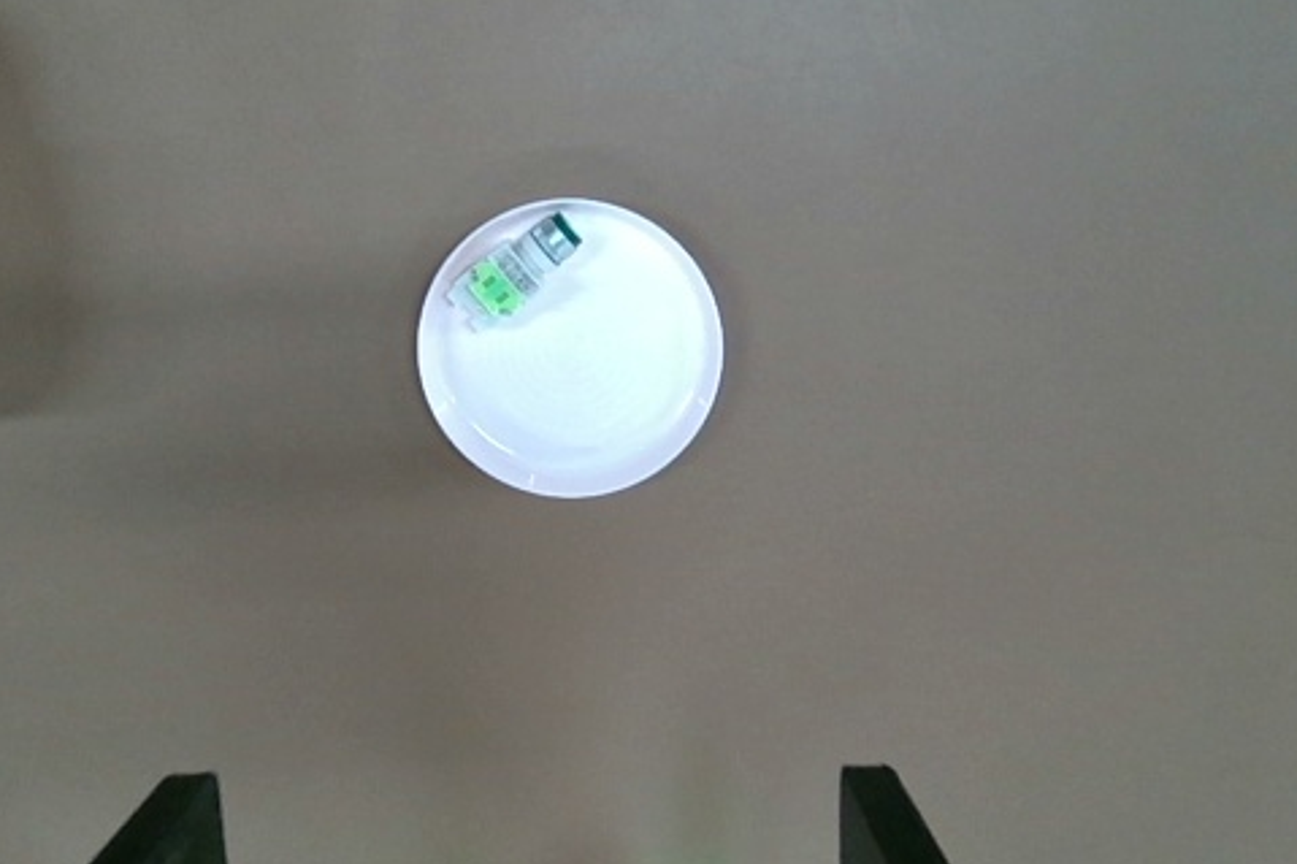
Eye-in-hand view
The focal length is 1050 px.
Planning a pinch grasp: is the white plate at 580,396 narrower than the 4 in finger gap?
no
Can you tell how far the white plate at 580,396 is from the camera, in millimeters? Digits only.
655
